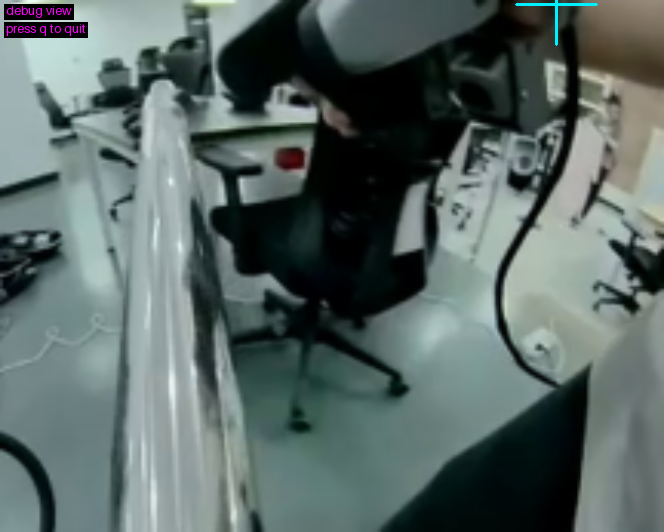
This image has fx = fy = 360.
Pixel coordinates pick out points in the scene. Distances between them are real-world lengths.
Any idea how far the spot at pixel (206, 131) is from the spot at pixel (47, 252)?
1.49 m
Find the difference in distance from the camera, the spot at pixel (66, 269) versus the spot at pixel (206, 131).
That's about 0.66 m.
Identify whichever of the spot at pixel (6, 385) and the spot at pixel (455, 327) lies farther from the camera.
Looks like the spot at pixel (455, 327).
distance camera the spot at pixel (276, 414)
Somewhere near 1.10 m.
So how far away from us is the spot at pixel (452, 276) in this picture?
That's 2.15 m.
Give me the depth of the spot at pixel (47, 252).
Its depth is about 1.74 m.
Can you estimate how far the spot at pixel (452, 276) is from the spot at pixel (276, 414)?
approx 1.40 m
